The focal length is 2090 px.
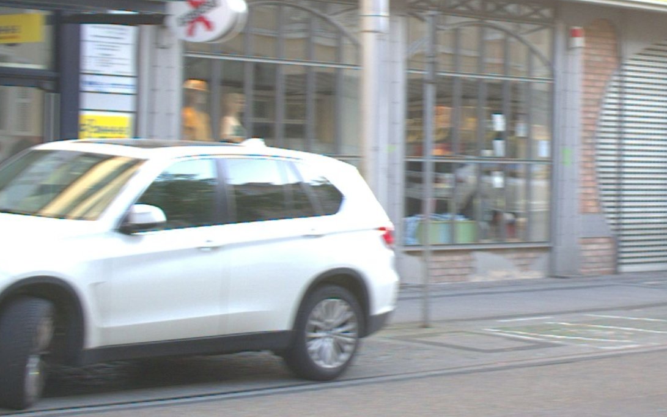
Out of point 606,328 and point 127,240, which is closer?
point 127,240

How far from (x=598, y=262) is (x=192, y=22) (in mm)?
8335

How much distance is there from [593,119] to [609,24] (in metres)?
1.31

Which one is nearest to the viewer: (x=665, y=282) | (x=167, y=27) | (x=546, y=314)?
(x=167, y=27)

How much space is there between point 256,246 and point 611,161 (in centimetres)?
1375

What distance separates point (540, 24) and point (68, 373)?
13963 millimetres

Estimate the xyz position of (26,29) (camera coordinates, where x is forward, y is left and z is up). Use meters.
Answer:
(21.23, 3.11, 1.81)

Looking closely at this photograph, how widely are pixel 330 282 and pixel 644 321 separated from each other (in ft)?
26.7

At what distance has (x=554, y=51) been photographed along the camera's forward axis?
1085 inches

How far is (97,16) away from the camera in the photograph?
19.0 m

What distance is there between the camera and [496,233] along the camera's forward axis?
86.2ft

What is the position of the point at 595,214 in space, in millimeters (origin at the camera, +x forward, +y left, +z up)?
(27758, -3471, -76)

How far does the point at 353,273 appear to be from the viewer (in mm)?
15714

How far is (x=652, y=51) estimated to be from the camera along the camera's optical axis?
2875 centimetres

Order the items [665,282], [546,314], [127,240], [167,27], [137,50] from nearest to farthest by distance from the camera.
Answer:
[127,240], [167,27], [137,50], [546,314], [665,282]

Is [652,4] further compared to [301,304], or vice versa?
[652,4]

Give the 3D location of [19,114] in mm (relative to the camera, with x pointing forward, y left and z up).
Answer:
(21276, 3181, 954)

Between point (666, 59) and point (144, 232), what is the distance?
16150 mm

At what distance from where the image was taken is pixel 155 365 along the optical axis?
14.4 m

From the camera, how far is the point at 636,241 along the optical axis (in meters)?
28.6

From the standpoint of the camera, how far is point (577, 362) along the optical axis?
61.1ft

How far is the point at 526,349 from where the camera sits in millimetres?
19532

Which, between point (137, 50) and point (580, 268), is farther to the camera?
point (580, 268)
